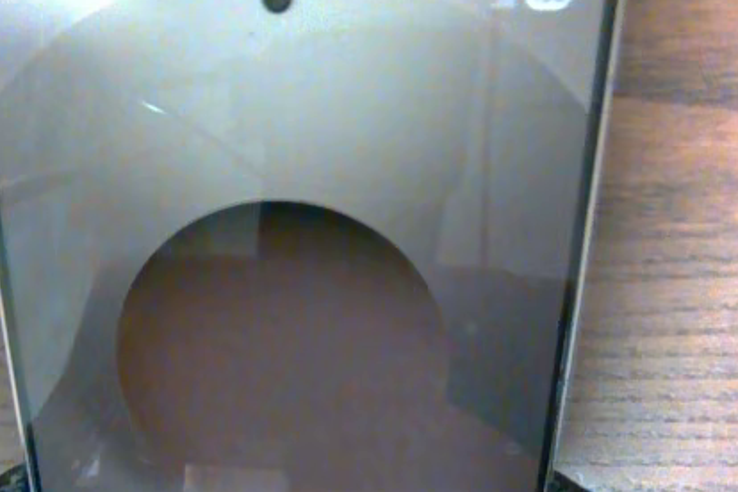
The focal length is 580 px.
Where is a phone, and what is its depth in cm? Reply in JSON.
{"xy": [289, 152], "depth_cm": 7.7}
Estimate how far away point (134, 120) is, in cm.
7.6
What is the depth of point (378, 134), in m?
0.076
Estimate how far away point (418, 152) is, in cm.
7.7
